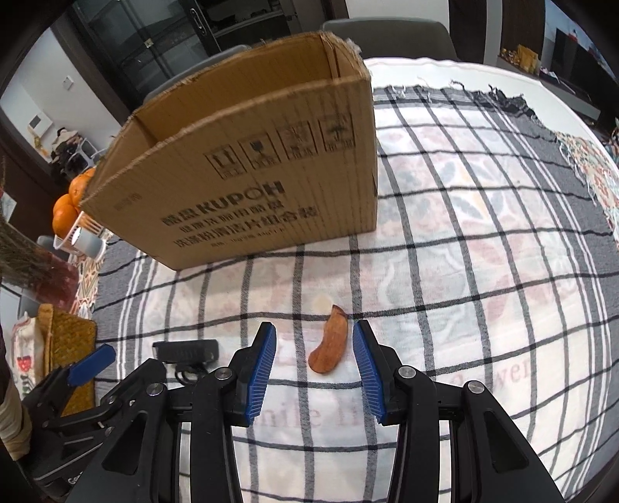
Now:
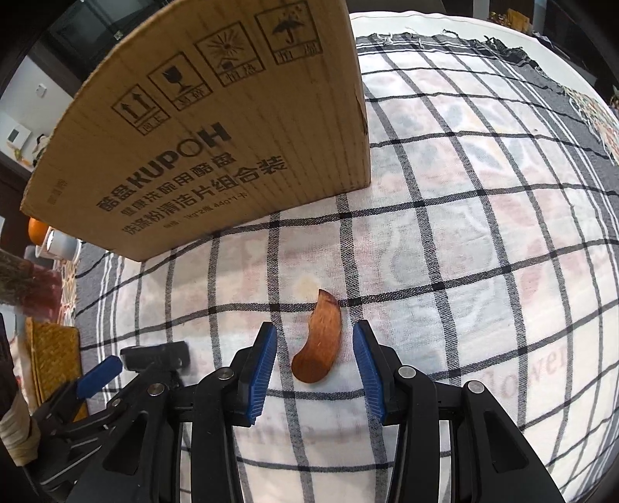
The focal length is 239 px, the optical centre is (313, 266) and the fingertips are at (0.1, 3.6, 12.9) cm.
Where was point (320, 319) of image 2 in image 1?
[332, 325]
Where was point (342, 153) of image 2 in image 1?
[358, 208]
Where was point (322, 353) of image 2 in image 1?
[332, 352]
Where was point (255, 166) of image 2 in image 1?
[295, 211]
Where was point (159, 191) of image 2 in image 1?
[218, 218]
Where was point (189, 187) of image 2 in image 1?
[243, 219]
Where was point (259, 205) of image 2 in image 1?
[291, 238]
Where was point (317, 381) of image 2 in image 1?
[326, 373]
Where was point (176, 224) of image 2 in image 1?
[221, 245]
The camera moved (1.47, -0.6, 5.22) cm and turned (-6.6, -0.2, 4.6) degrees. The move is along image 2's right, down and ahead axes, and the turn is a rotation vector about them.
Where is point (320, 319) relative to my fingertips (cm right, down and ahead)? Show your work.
Match in image 1: (332, 325)
Lens distortion: too large to triangulate
Depth by eye ≈ 13.3 cm
Right of the camera = (x − centre x) × depth ÷ focal length = (320 − 313) × 13.3 ÷ 239 = 0.4 cm
Down from the camera = (y − centre y) × depth ÷ focal length = (319 − 266) × 13.3 ÷ 239 = 2.9 cm
Offset = (right, down, depth) − fingertips = (0.4, 2.9, 13.3) − (0.1, 3.6, 12.9) = (0.3, -0.7, 0.4) cm
Between the fingers? maybe
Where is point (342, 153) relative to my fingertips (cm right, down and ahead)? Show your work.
Match in image 1: (358, 208)
Lens distortion: too large to triangulate
Depth by eye ≈ 11.8 cm
Right of the camera ≈ 1.6 cm
Down from the camera ≈ -6.1 cm
Offset = (right, down, depth) − fingertips = (1.6, -6.1, 11.8) − (0.1, 3.6, 12.9) = (1.5, -9.7, -1.1) cm
Between the fingers? no
